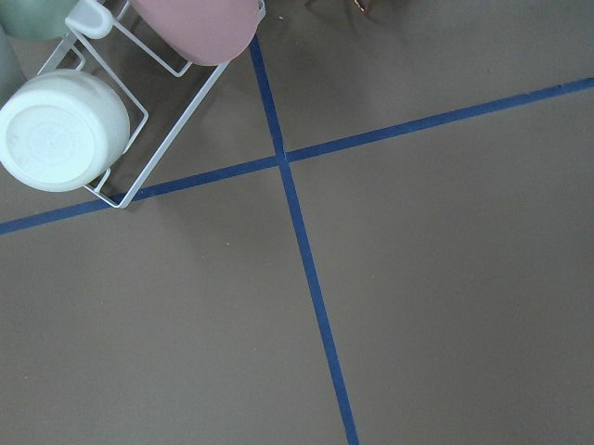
The estimated depth of the point at (579, 392) from the camera is 40.3 centimeters.
The estimated depth of the cup rack at (175, 133) from the camera is 39.9 centimeters.
The estimated depth of the point at (313, 153) from the camera is 40.2 centimeters.
